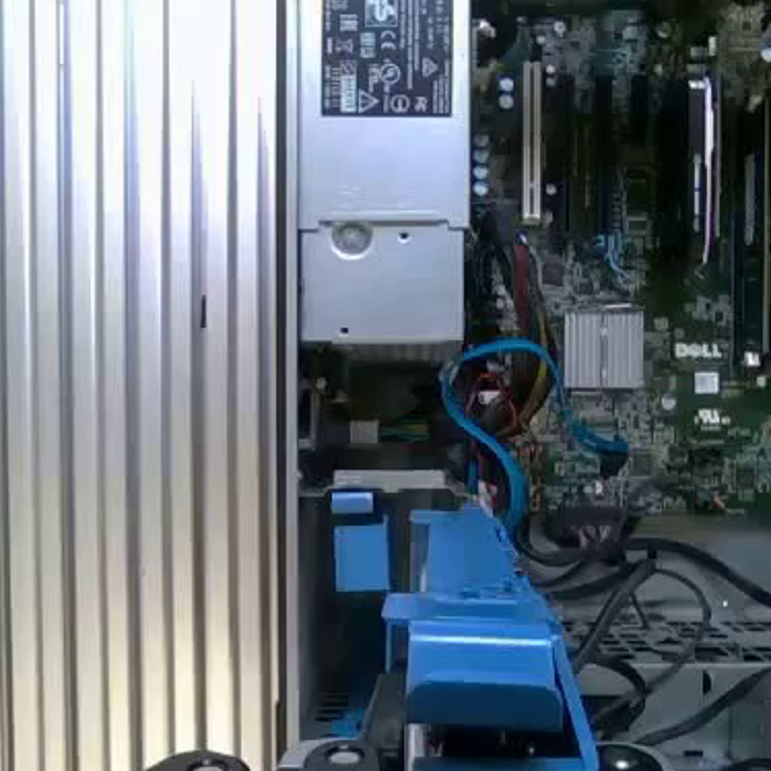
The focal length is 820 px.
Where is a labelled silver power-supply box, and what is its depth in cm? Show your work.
Location: (386, 15)
Opposite edges: (299, 153), (468, 153)
Size in pixels = 468 - 299 = 169 px
Real size ≈ 6.4 cm
Distance = focal length × real size / size in pixels = 820 × 6.4 / 169 = 31.1 cm
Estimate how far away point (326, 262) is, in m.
0.31
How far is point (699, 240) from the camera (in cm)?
38.4
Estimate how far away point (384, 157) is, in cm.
30.9
